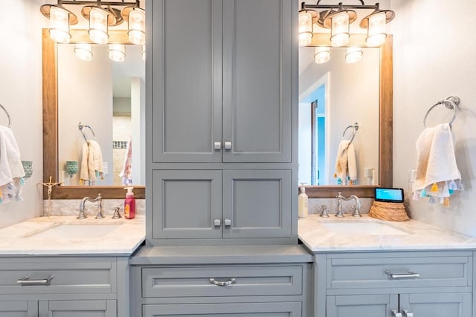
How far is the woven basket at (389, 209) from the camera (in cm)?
163.8
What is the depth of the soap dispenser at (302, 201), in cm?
167.1
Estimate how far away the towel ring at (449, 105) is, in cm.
132.6
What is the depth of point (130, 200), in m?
1.64
